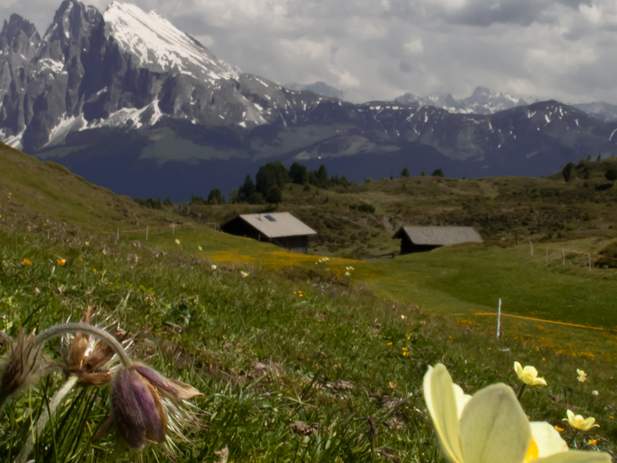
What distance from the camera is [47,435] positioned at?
2.35 metres

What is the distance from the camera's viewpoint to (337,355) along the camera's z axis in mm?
8928

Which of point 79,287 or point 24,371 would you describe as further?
point 79,287

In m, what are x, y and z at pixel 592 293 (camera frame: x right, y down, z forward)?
(19.01, 4.21, 47.42)

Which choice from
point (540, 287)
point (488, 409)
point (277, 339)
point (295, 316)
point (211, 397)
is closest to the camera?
point (488, 409)

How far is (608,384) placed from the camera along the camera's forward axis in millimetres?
18482

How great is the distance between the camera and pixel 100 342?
2.04m

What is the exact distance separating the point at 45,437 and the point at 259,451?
1.33 metres

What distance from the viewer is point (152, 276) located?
10.6 m

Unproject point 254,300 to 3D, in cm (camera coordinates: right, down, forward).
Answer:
(-83, 107, 1098)

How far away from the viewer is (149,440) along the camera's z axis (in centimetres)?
176

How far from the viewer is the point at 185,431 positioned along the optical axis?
10.7 feet

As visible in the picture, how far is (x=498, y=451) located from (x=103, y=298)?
6.41 m

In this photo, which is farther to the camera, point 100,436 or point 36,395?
point 36,395

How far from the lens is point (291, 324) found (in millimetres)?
10025

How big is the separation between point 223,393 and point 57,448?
164 cm

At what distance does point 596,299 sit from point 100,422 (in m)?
48.0

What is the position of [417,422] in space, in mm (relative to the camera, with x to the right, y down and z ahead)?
(857, 1505, 5585)

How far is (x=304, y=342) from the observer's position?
8990 millimetres

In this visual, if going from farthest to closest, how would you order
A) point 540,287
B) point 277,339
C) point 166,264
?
point 540,287 → point 166,264 → point 277,339

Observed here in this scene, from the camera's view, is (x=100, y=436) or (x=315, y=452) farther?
(x=315, y=452)

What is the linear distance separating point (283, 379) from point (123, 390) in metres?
4.62

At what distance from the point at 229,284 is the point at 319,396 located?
20.5 ft
